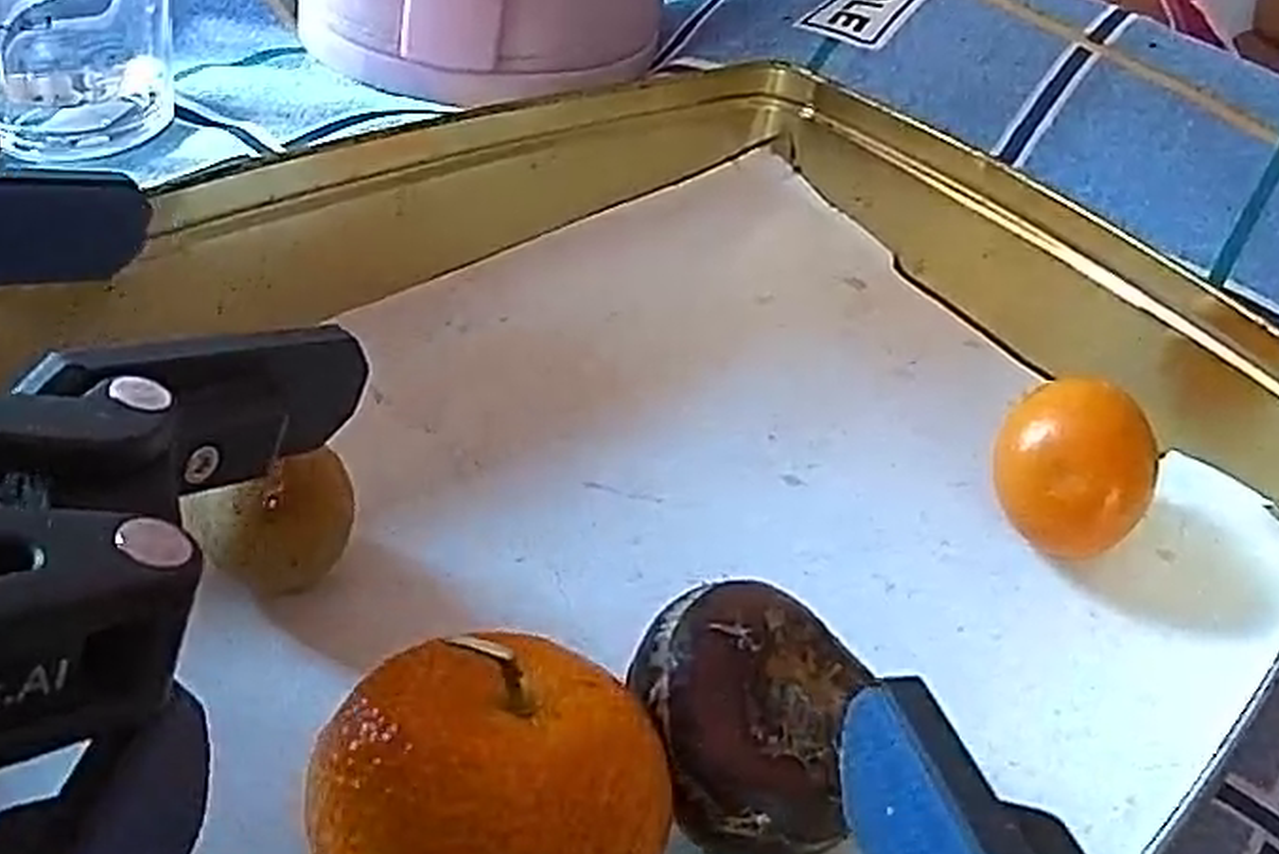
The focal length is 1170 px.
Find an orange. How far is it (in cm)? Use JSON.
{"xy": [489, 784], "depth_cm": 12.7}
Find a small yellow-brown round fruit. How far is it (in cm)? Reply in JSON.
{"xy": [279, 536], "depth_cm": 18.5}
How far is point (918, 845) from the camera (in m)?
0.095
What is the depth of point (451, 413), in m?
0.237
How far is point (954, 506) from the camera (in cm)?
23.0
